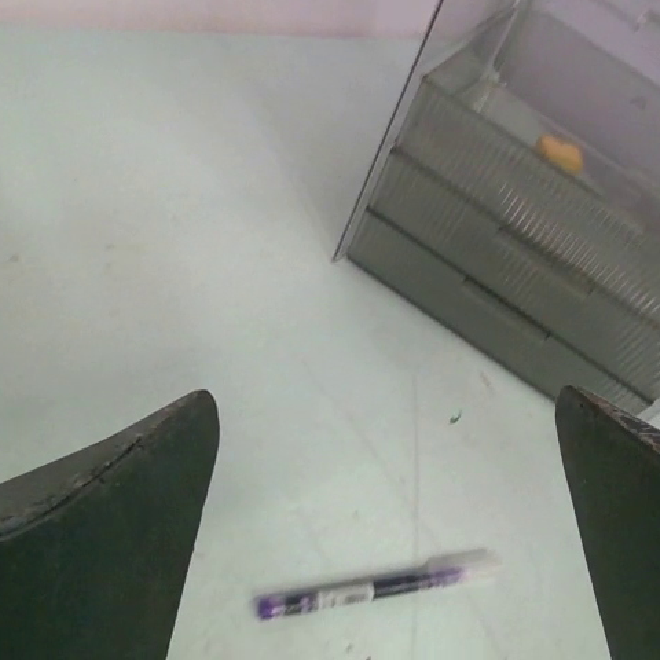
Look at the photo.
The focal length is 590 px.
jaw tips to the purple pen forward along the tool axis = 10 mm
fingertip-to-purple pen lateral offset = Left by 6 mm
